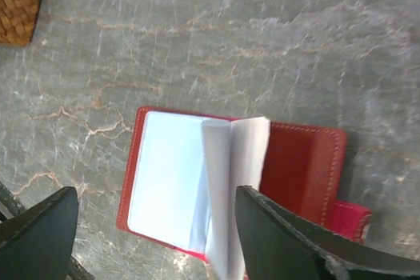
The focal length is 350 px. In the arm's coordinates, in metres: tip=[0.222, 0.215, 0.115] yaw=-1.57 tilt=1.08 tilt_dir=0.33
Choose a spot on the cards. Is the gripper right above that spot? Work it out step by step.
Cards: pixel (166, 176)
Spot straight below the gripper: (211, 192)
Gap right in the picture ≈ -0.053 m
Gap up in the picture ≈ 0.011 m
Picture right, in the arm's axes = (cos(yaw), sin(yaw)) = (cos(-1.57), sin(-1.57)) = (0.001, -1.000)
Picture up, in the arm's axes = (-sin(yaw), cos(yaw)) = (1.000, 0.001)
Move = gap right × picture right + gap up × picture up = -0.053 × (0.001, -1.000) + 0.011 × (1.000, 0.001) = (0.011, 0.053) m
Target = tip + move = (0.222, 0.215) + (0.011, 0.053) = (0.233, 0.268) m
Length of the move = √(0.011² + 0.053²) = 0.054 m
Lined up (within 0.02 m)? 0.054 ≥ 0.02, so no
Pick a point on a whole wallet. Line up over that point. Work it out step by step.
Whole wallet: pixel (301, 168)
Spot straight below the gripper: (211, 192)
Gap right in the picture ≈ 0.045 m
Gap up in the picture ≈ 0.014 m
Picture right, in the arm's axes = (cos(yaw), sin(yaw)) = (cos(-1.57), sin(-1.57)) = (0.001, -1.000)
Picture up, in the arm's axes = (-sin(yaw), cos(yaw)) = (1.000, 0.001)
Move = gap right × picture right + gap up × picture up = 0.045 × (0.001, -1.000) + 0.014 × (1.000, 0.001) = (0.014, -0.045) m
Target = tip + move = (0.222, 0.215) + (0.014, -0.045) = (0.236, 0.170) m
Length of the move = √(0.014² + (-0.045)²) = 0.047 m
Already lined up (within 0.02 m)? 0.047 ≥ 0.02, so no
